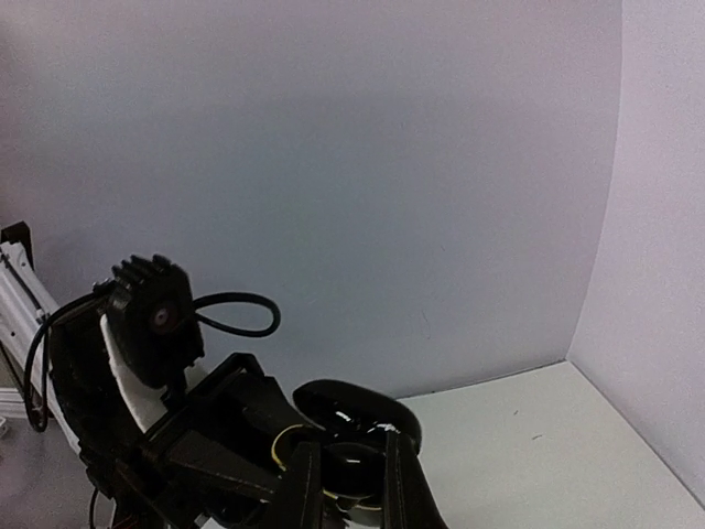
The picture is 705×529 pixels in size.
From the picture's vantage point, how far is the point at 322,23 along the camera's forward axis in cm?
38.6

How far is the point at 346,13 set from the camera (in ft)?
1.266

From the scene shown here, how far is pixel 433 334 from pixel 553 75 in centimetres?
45.3

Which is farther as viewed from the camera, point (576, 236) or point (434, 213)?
point (576, 236)

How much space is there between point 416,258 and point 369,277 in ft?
0.241

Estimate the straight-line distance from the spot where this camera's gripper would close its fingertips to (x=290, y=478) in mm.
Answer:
24

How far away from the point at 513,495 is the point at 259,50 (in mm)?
661

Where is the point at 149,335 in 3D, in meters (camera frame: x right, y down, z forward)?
(-0.078, 0.028, 0.136)

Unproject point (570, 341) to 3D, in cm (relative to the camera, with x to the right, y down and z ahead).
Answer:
(47.4, 15.9, 69.1)

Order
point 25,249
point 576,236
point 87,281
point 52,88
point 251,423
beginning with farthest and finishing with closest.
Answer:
1. point 576,236
2. point 87,281
3. point 52,88
4. point 25,249
5. point 251,423

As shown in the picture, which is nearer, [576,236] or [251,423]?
[251,423]

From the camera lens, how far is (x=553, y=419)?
54.3cm

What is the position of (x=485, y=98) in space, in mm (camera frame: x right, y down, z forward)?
(192, -227, 459)

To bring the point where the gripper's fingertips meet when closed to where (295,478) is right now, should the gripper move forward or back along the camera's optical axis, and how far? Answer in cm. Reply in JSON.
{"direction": "back", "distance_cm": 2.0}

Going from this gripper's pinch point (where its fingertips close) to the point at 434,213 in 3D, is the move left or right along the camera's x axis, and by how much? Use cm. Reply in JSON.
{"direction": "right", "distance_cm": 12.6}

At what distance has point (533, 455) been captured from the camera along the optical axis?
48.0cm

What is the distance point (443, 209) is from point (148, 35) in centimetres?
45.0

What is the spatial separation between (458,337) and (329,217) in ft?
1.006

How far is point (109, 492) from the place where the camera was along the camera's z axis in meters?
0.299

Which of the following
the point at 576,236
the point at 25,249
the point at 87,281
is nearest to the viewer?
the point at 25,249

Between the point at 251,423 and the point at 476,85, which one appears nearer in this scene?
the point at 251,423

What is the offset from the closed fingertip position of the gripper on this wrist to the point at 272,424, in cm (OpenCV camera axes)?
(-3.2, 1.9, 6.4)

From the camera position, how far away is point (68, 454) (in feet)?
1.448

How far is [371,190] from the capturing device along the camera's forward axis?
0.484m

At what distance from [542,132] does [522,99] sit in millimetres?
63

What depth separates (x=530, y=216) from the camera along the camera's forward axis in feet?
1.793

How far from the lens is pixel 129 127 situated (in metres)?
0.391
